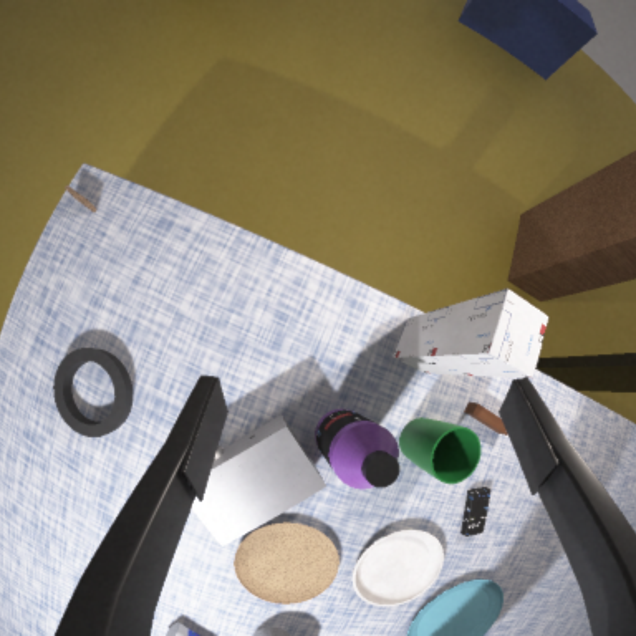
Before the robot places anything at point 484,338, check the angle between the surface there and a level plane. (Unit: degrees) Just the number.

89

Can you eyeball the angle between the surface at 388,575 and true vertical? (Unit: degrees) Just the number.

90

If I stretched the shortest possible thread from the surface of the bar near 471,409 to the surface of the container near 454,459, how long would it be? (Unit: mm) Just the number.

45

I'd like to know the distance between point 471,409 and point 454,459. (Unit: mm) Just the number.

82

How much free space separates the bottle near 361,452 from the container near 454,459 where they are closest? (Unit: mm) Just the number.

42

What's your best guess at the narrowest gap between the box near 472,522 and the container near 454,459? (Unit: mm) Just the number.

90

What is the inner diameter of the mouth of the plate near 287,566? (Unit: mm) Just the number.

134

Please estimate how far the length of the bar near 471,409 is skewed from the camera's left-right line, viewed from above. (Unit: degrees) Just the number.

32

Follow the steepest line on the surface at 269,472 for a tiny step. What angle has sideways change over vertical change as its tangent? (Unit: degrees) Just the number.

90

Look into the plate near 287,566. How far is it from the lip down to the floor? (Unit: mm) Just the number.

10

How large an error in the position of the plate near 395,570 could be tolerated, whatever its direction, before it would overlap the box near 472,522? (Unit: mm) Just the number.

40

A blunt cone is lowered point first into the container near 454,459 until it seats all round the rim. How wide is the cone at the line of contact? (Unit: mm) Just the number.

61

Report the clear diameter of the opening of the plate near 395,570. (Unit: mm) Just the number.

130

